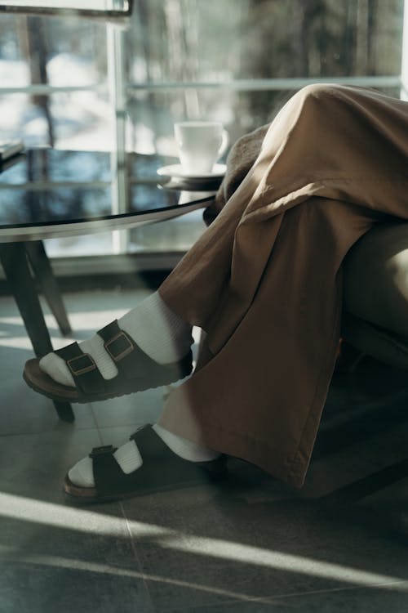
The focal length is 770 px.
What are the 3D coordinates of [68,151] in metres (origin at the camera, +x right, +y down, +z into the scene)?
(-0.33, -0.38, 1.88)

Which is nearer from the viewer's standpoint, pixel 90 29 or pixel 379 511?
pixel 379 511

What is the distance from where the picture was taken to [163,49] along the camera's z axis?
292 cm

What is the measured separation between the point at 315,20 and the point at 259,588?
2499 millimetres

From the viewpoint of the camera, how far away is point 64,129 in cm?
279

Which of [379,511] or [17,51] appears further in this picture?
[17,51]

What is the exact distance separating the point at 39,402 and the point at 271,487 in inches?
22.7

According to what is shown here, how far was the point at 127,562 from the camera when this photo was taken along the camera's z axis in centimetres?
108

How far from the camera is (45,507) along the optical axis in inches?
48.0

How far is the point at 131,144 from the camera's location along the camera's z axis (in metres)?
2.88

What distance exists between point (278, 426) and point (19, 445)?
534 millimetres

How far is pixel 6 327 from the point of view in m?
2.08

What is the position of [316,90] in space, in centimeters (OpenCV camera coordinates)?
(17, -33, 118)

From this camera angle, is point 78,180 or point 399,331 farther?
point 78,180

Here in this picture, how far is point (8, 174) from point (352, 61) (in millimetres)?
1747

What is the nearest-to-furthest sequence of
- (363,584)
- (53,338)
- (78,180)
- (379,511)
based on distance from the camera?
(363,584), (379,511), (78,180), (53,338)

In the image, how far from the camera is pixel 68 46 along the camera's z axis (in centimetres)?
265

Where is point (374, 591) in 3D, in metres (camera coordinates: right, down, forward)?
(0.23, 0.38, 1.02)

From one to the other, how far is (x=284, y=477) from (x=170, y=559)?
21cm

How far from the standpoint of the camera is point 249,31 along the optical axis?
299 centimetres

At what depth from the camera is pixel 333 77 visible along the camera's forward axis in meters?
2.70

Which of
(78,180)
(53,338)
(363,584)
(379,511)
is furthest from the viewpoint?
(53,338)

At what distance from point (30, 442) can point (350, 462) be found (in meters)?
0.59
